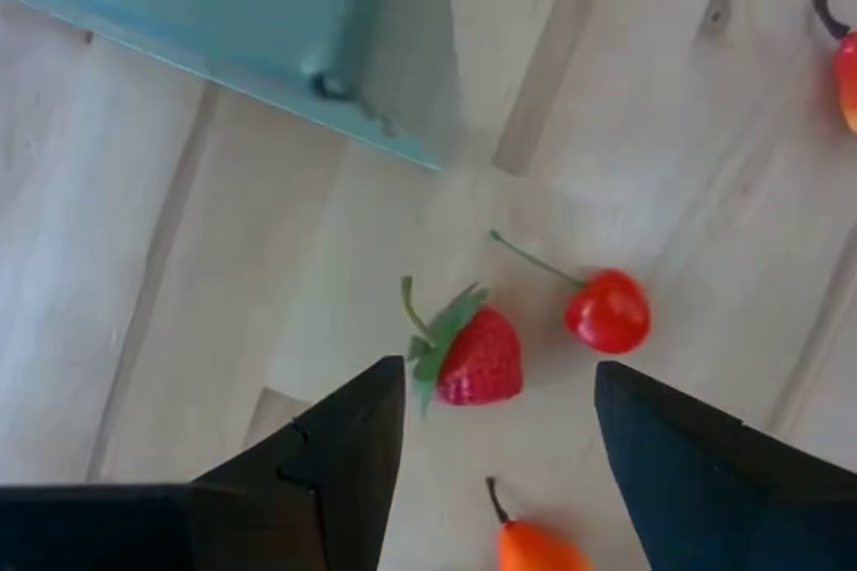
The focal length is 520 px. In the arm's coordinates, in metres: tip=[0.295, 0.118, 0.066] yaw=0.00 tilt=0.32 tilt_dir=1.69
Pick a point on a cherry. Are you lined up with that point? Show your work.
Cherry: pixel (607, 311)
Going straight down, the gripper lands at: (497, 353)
Gap right in the image ≈ 0.032 m
Gap up in the image ≈ 0.012 m
Image right, in the arm's axes = (cos(yaw), sin(yaw)) = (cos(0.00), sin(0.00)) = (1.000, 0.000)
Image up, in the arm's axes = (-sin(yaw), cos(yaw)) = (0.000, 1.000)
Move = gap right × image right + gap up × image up = 0.032 × (1.000, 0.000) + 0.012 × (0.000, 1.000) = (0.032, 0.012) m
Goal = tip + move = (0.295, 0.118) + (0.032, 0.012) = (0.327, 0.130) m
Distance to move = √(0.032² + 0.012²) = 0.034 m
Lined up (within 0.02 m)? 0.034 ≥ 0.02, so no
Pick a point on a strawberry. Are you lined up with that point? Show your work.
Strawberry: pixel (475, 356)
Going straight down, the gripper lands at: (497, 353)
Gap right in the image ≈ -0.006 m
Gap up in the image ≈ 0.000 m
Image right, in the arm's axes = (cos(yaw), sin(yaw)) = (cos(0.00), sin(0.00)) = (1.000, 0.000)
Image up, in the arm's axes = (-sin(yaw), cos(yaw)) = (0.000, 1.000)
Move = gap right × image right + gap up × image up = -0.006 × (1.000, 0.000) + 0.000 × (0.000, 1.000) = (-0.006, 0.000) m
Goal = tip + move = (0.295, 0.118) + (-0.006, 0.000) = (0.289, 0.118) m
Distance to move = √((-0.006)² + 0.000²) = 0.006 m
Lined up (within 0.02 m)? 0.006 < 0.02, so yes
